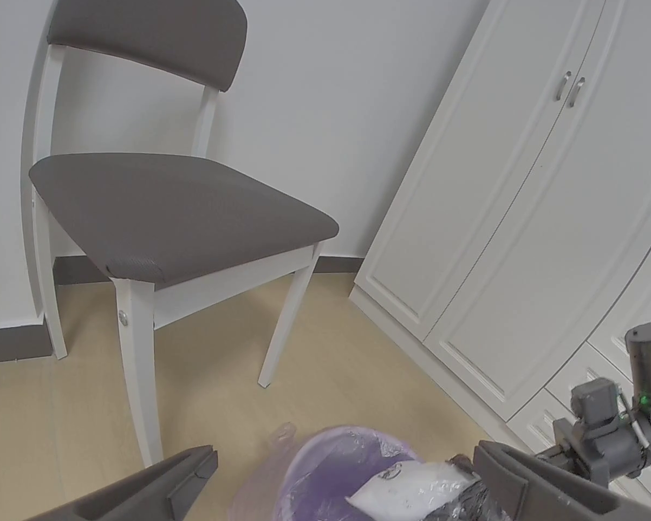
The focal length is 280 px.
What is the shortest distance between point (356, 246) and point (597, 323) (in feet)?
3.478

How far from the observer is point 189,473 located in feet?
0.218

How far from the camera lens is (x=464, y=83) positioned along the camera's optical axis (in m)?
0.850

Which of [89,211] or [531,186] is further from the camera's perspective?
[531,186]

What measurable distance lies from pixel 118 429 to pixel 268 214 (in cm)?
48.7

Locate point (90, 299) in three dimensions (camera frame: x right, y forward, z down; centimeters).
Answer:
(-66.2, 65.1, 8.2)

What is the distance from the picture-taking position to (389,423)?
665 millimetres

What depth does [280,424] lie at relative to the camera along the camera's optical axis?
55.5 centimetres

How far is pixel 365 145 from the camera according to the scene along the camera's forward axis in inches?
43.58

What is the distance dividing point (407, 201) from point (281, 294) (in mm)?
584

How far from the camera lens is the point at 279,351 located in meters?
0.604

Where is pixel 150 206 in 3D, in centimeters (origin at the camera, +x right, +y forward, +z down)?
(-18.3, 27.1, -6.2)

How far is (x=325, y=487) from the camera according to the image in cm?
27.4

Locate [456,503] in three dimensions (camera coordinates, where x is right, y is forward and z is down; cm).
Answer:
(11.6, 17.2, 21.0)

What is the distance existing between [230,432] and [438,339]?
723mm

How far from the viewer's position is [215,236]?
0.855 ft

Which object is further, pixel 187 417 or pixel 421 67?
pixel 421 67

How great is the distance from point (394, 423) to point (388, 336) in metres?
0.432

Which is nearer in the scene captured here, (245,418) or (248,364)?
(245,418)

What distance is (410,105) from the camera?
1117mm

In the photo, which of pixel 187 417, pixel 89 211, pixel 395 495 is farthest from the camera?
pixel 187 417

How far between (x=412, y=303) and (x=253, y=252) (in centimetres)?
81.1

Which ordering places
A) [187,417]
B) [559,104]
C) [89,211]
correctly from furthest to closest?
[559,104], [187,417], [89,211]
